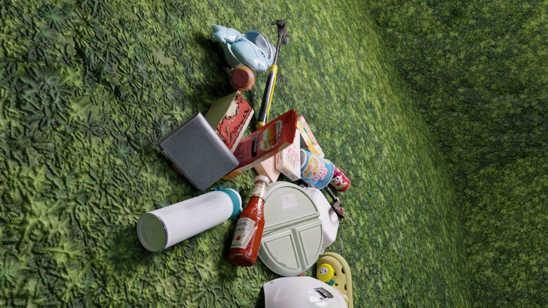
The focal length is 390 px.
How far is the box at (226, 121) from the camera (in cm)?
84.2
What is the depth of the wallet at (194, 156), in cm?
75.4
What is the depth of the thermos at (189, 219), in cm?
71.9
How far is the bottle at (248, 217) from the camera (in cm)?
84.3
